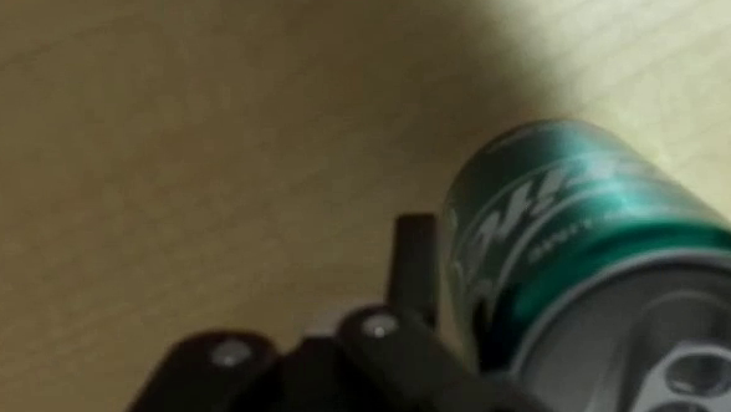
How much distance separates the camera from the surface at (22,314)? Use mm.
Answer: roughly 235 millimeters
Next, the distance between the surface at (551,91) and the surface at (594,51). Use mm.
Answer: roughly 14 millimeters
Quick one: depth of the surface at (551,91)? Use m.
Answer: roughly 0.218 meters
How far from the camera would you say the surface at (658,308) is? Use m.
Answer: roughly 0.136 meters
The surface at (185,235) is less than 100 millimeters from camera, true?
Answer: no
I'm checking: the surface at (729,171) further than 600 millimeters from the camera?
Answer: no
